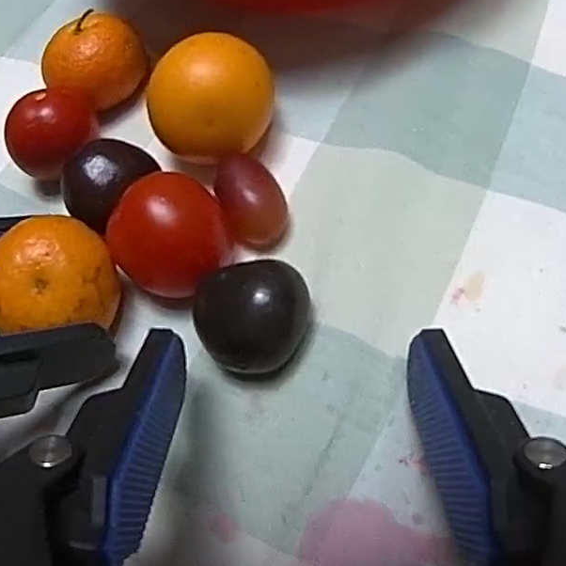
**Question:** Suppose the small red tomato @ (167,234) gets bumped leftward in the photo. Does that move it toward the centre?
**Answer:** No.

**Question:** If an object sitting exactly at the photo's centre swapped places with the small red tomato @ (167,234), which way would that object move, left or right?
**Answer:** Left.

